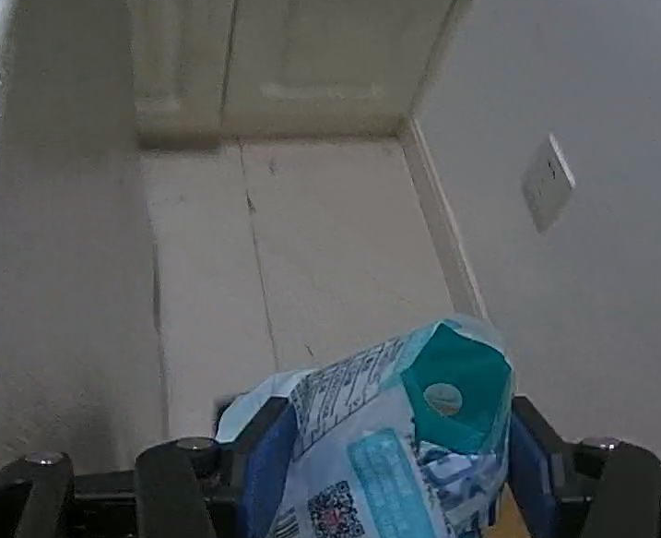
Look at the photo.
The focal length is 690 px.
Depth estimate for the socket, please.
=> 86.3 cm
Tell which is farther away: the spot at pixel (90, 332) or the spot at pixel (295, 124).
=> the spot at pixel (295, 124)
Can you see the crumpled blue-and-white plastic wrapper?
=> yes
